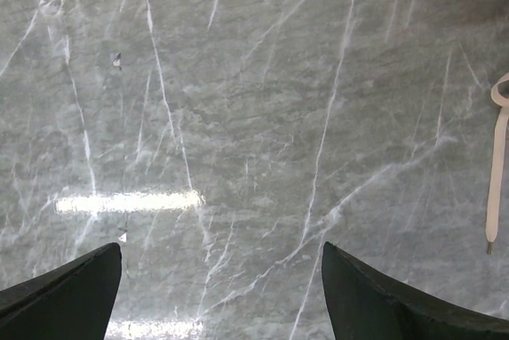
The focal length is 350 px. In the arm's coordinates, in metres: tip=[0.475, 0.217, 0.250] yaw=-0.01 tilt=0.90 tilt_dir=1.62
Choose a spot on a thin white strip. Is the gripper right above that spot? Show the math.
Thin white strip: pixel (497, 175)
Going straight down, the gripper lands at: (245, 230)
Error right in the picture ≈ 0.265 m
Error up in the picture ≈ 0.059 m
Picture right, in the arm's axes = (cos(yaw), sin(yaw)) = (cos(-0.01), sin(-0.01)) = (1.000, -0.010)
Picture up, in the arm's axes = (-sin(yaw), cos(yaw)) = (0.010, 1.000)
Move = error right · picture right + error up · picture up = 0.265 · (1.000, -0.010) + 0.059 · (0.010, 1.000) = (0.266, 0.056) m
New position = tip + move = (0.475, 0.217) + (0.266, 0.056) = (0.741, 0.273) m
Distance to move = √(0.266² + 0.056²) = 0.272 m
Lined up (within 0.02 m)? 0.272 ≥ 0.02, so no
